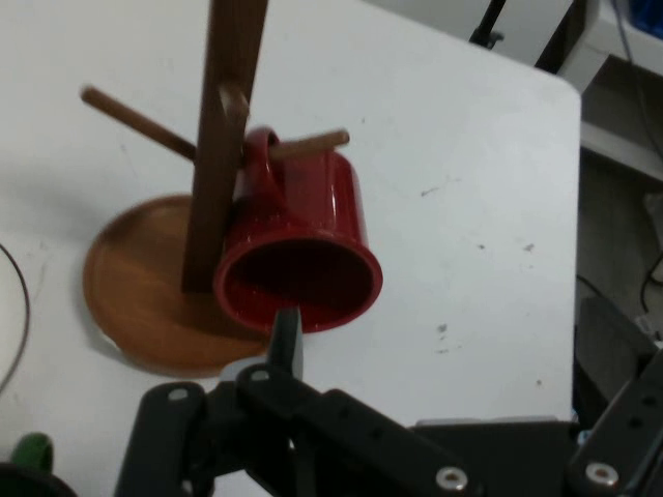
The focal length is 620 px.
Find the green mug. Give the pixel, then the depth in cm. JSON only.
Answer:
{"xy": [34, 452], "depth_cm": 30.8}

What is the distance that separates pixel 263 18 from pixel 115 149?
10.96 inches

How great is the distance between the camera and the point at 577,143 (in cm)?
67.2

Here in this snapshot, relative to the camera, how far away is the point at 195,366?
39.7 centimetres

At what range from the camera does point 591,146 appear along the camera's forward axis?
1.278 metres

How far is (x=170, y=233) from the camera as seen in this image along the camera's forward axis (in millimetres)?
451

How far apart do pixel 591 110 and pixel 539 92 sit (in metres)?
0.711

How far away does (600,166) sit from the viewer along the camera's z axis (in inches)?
61.20

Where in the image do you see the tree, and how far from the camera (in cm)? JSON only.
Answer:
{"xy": [224, 144], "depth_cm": 31.8}

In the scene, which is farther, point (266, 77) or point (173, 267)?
point (266, 77)

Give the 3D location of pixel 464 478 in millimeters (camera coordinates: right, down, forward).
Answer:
(20, 34, 93)

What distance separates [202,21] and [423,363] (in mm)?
409

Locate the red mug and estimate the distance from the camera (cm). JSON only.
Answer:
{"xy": [311, 249], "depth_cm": 42.9}

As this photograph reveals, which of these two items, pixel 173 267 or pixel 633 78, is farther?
pixel 633 78

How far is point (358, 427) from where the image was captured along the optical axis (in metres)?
0.110

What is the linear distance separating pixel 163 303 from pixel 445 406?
0.208 m

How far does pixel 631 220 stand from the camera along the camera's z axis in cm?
146.8

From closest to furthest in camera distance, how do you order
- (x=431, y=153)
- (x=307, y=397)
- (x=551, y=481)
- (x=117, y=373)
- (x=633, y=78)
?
(x=551, y=481) < (x=307, y=397) < (x=117, y=373) < (x=431, y=153) < (x=633, y=78)

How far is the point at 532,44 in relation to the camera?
1113mm

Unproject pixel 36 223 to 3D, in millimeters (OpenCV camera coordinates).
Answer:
(-209, -17, 448)
